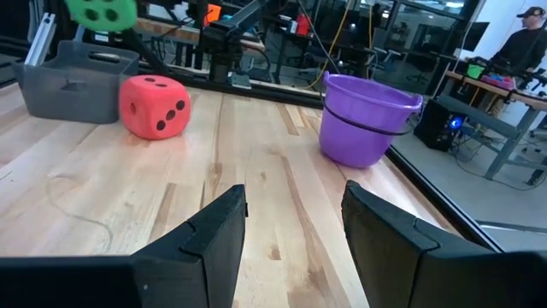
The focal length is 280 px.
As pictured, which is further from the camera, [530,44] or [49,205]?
[530,44]

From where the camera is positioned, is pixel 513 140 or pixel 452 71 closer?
pixel 513 140

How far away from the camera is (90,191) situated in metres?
0.31

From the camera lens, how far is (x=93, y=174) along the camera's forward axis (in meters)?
0.34

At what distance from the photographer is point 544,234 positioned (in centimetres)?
205.0

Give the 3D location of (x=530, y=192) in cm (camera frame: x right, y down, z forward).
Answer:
(256.1, 40.2, 270.7)

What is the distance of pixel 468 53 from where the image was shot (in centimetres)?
343.9

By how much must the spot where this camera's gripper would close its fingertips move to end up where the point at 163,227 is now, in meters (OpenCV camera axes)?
(-0.122, 0.061, 0.180)

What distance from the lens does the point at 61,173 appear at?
0.33m

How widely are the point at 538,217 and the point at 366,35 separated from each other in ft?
9.80

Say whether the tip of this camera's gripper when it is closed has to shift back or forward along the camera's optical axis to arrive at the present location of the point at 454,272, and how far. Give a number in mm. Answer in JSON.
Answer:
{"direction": "back", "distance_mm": 60}

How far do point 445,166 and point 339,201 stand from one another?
2959mm

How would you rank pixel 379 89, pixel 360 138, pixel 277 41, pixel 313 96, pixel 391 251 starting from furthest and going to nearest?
pixel 277 41
pixel 313 96
pixel 379 89
pixel 360 138
pixel 391 251

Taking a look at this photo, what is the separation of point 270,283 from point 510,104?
3747 mm

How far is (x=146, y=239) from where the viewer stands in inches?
10.62

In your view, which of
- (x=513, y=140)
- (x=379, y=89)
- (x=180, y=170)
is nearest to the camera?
(x=180, y=170)

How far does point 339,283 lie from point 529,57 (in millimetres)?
4164

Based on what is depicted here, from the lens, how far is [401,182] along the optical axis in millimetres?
488

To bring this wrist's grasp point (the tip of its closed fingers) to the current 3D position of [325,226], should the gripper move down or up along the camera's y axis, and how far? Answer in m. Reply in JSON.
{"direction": "down", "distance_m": 0.075}

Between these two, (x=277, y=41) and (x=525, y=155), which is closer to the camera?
(x=525, y=155)

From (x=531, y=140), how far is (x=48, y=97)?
428.9cm

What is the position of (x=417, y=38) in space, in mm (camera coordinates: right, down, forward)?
(2332, -1782, 4369)

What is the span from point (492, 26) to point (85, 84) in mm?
4518

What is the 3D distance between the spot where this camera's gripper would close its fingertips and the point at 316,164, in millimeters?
379

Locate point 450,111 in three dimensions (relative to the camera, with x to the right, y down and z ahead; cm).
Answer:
(194.7, -42.8, 297.4)

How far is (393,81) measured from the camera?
468.3cm

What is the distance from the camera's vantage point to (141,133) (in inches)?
16.70
